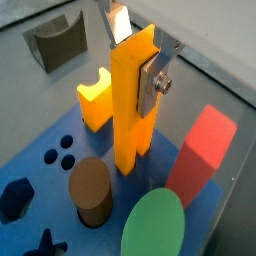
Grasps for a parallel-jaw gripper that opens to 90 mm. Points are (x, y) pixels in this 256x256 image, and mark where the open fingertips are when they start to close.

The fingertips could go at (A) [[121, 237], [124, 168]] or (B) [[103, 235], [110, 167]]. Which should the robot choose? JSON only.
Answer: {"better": "B", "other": "slips"}

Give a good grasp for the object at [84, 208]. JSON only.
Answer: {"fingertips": [[66, 213], [119, 181]]}

